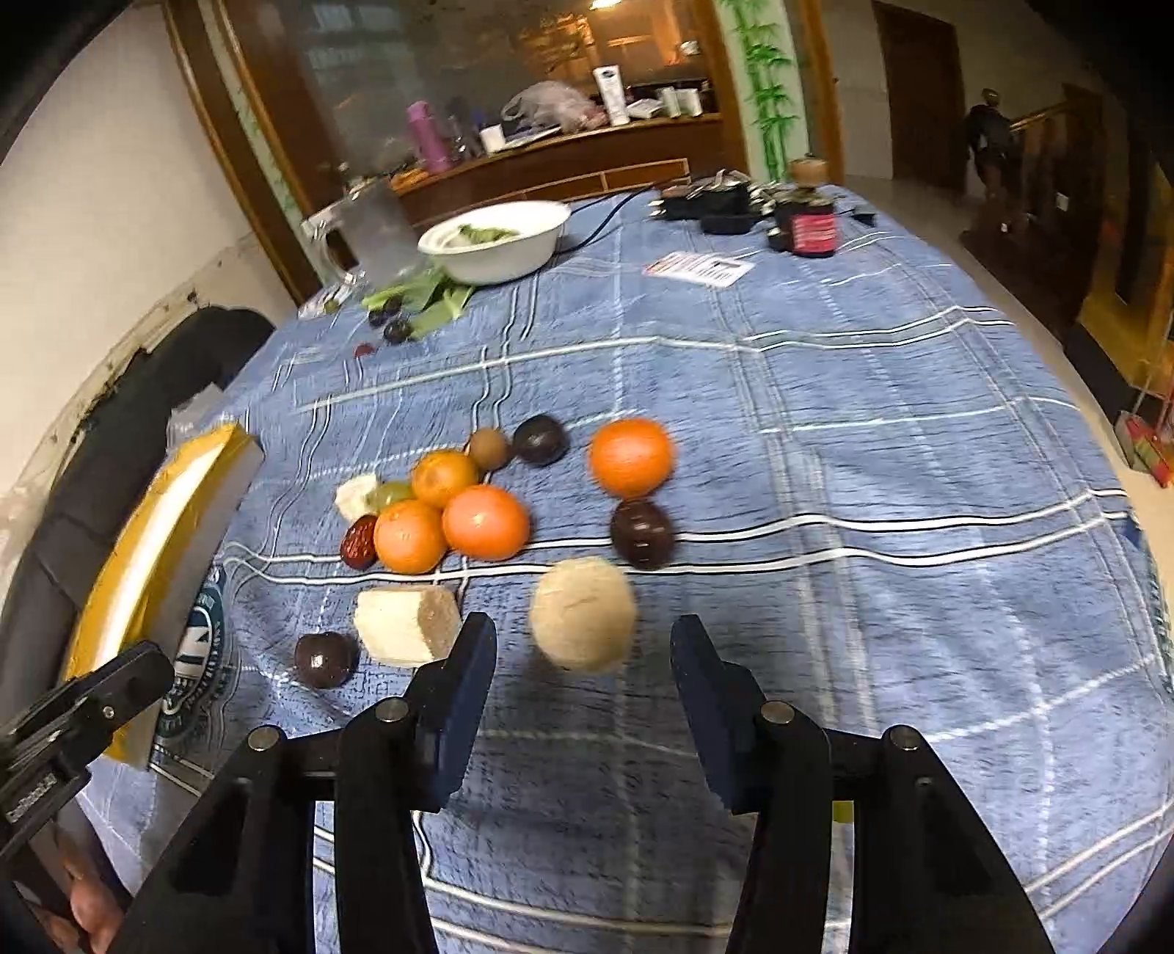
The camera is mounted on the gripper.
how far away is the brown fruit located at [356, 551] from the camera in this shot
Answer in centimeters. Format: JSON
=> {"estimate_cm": 20.5}
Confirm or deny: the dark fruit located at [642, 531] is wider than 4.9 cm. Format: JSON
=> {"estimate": false}
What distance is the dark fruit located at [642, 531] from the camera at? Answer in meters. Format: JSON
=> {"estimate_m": 0.163}
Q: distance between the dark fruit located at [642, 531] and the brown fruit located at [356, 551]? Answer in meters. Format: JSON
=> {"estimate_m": 0.141}
